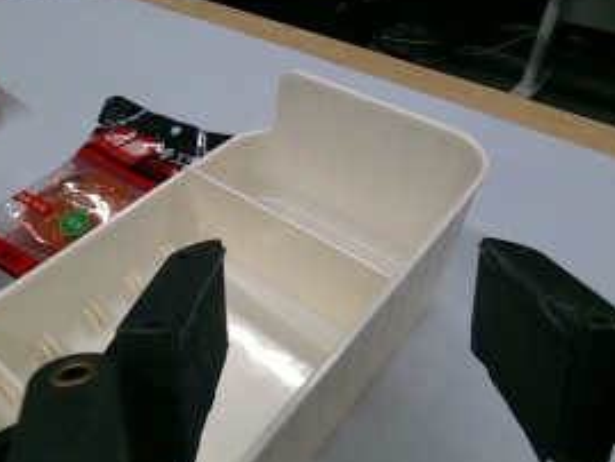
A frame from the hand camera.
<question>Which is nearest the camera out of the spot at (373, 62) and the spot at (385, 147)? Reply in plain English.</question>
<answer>Closer: the spot at (385, 147)</answer>
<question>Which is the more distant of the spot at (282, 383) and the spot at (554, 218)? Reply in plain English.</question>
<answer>The spot at (554, 218), I'd say.</answer>
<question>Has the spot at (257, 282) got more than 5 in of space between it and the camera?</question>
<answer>Yes.</answer>
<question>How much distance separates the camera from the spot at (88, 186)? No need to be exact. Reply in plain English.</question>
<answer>That's 12 in.</answer>
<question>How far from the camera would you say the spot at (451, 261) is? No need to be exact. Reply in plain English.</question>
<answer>About 11 in from the camera.</answer>
